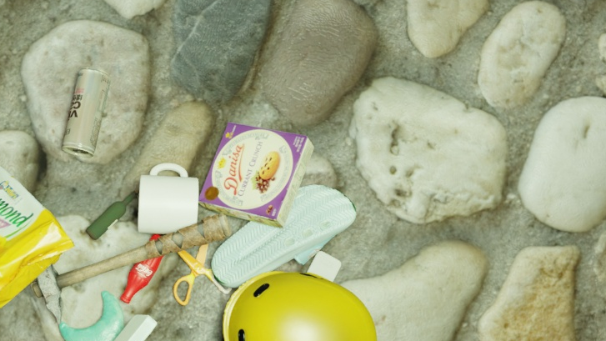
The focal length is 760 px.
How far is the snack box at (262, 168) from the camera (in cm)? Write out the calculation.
Edges: (273, 130), (241, 219)
Actual size: about 15.0 cm
Size in pixels = sqrt((273 - 241)^2 + (219 - 130)^2) = 95 px
Depth = focal length * actual size / size in pixels = 760 * 15.0 / 95 = 120.0 cm
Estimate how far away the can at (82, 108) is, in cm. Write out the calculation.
Edges: (95, 69), (76, 156)
Actual size: about 14.4 cm
Size in pixels = sqrt((95 - 76)^2 + (156 - 69)^2) = 89 px
Depth = focal length * actual size / size in pixels = 760 * 14.4 / 89 = 123.0 cm
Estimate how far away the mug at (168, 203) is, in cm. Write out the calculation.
Edges: (166, 162), (166, 234)
Actual size: about 11.3 cm
Size in pixels = 234 - 162 = 72 px
Depth = focal length * actual size / size in pixels = 760 * 11.3 / 72 = 119.3 cm
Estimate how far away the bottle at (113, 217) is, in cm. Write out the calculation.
Edges: (89, 236), (136, 191)
Actual size: about 10.6 cm
Size in pixels = sqrt((136 - 89)^2 + (236 - 191)^2) = 65 px
Depth = focal length * actual size / size in pixels = 760 * 10.6 / 65 = 123.9 cm
